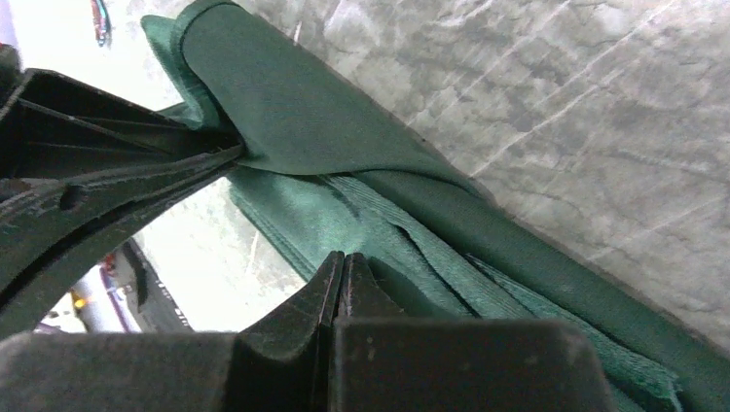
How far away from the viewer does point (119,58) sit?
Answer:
Around 0.289 m.
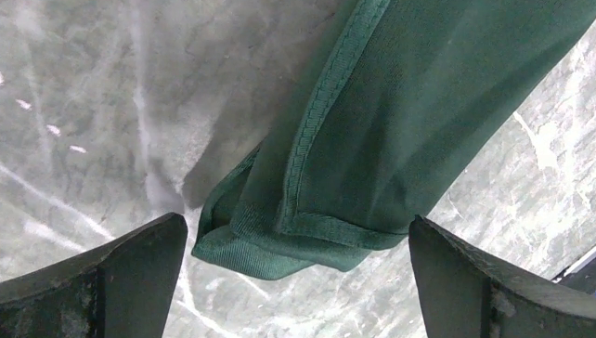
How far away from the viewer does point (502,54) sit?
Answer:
Around 0.134 m.
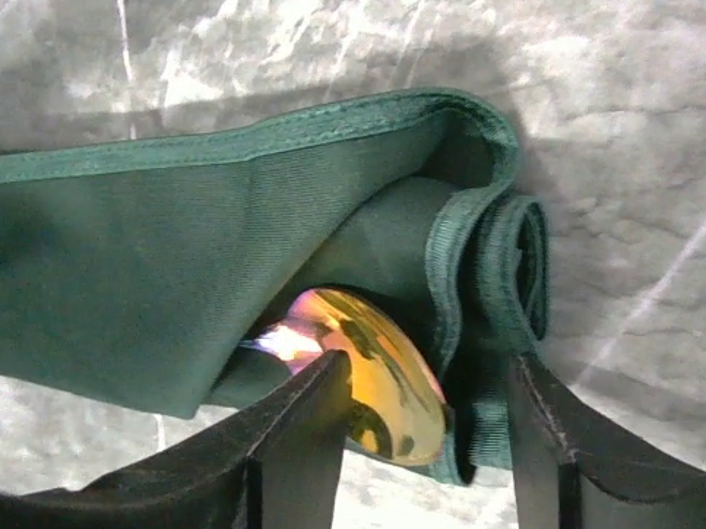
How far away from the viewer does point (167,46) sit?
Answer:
Around 0.193 m.
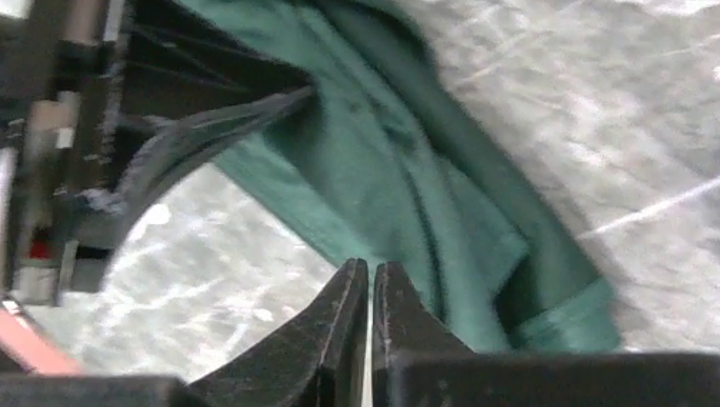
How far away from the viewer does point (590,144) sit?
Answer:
Around 0.227 m.
